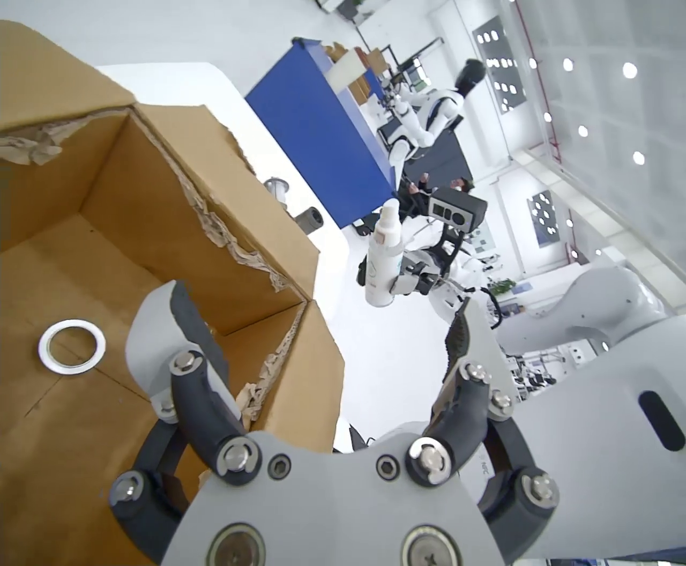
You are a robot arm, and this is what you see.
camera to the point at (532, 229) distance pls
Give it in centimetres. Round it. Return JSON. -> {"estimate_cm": 578}
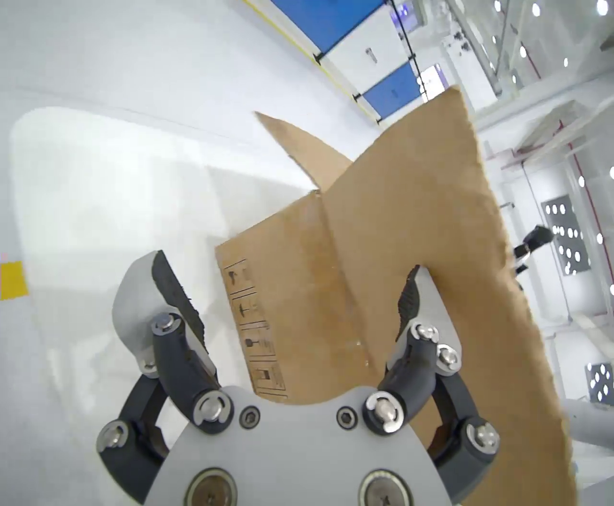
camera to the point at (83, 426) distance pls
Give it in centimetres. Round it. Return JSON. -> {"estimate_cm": 15}
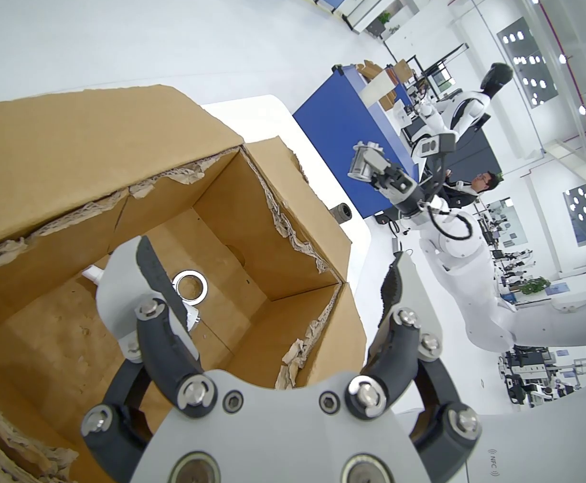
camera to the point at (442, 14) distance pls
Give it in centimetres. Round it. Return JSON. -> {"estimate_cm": 493}
